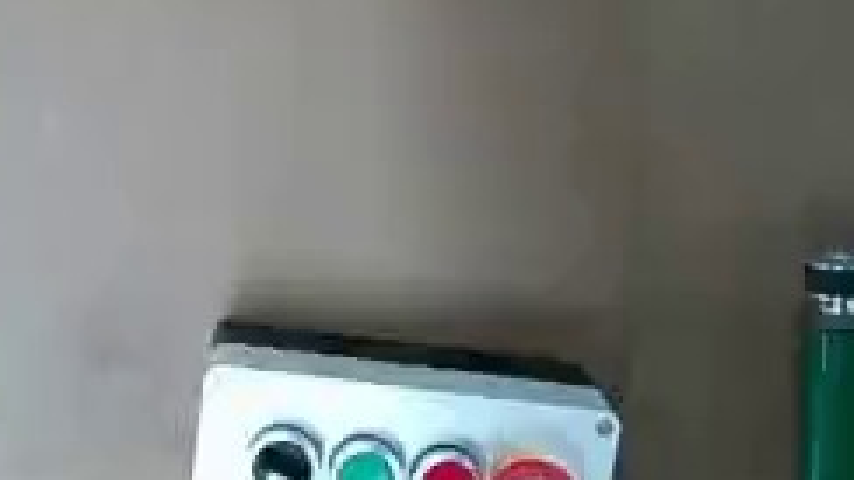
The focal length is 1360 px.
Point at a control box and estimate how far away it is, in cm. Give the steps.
Position in the image: (362, 443)
Endpoints: (202, 424), (615, 474)
Apparent size = sqrt((615 - 202)^2 + (474 - 424)^2) = 416 px
Actual size: about 16.9 cm
Distance from the camera = focal length * actual size / apparent size = 1360 * 16.9 / 416 = 55.2 cm
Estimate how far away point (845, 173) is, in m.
0.602
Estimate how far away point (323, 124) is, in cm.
59.6
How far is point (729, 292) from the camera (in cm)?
61.1
